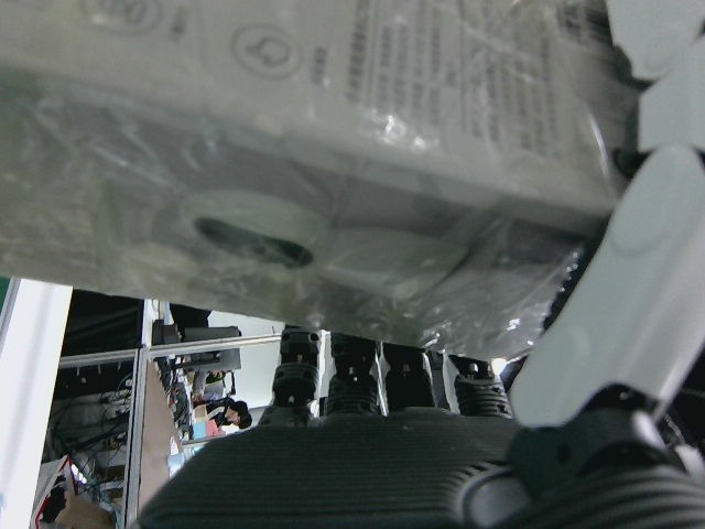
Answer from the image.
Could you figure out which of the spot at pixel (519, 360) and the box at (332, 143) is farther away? spot at pixel (519, 360)
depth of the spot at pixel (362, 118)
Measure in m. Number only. 0.104
